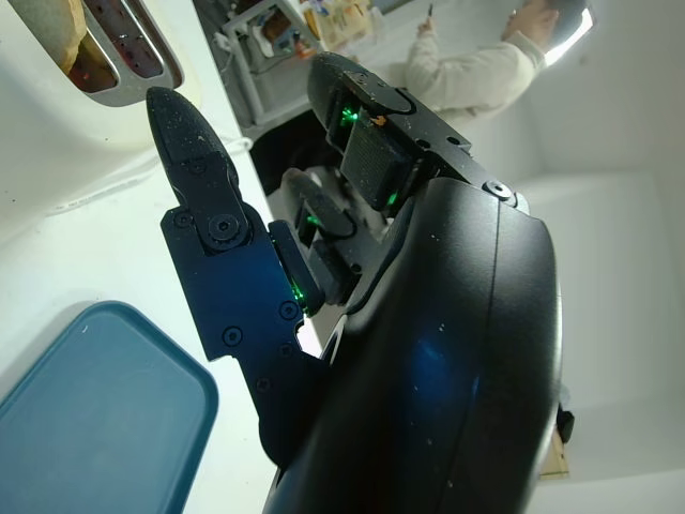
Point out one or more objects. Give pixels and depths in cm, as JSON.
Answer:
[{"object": "toaster", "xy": [96, 54], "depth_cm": 14.6}]

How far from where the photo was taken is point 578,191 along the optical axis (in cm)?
267.5

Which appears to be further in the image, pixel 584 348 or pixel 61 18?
pixel 584 348

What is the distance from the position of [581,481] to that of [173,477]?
3812mm

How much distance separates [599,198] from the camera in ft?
8.593

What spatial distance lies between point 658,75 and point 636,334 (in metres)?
2.043

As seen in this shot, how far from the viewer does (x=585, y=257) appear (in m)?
2.725

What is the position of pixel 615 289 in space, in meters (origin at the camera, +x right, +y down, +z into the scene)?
(2.394, 0.321, 2.671)

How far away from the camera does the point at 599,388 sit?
282.6cm

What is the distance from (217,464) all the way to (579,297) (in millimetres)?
3364

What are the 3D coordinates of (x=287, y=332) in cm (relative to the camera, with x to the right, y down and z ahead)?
(-1.0, 1.8, 7.1)

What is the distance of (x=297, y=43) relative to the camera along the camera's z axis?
2234mm

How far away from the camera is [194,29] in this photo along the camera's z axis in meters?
0.499

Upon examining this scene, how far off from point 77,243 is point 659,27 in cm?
356.1

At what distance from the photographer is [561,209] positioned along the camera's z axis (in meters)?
2.747

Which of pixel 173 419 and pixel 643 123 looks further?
pixel 643 123

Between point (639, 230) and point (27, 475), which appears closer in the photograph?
point (27, 475)

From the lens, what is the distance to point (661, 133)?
234.9 cm
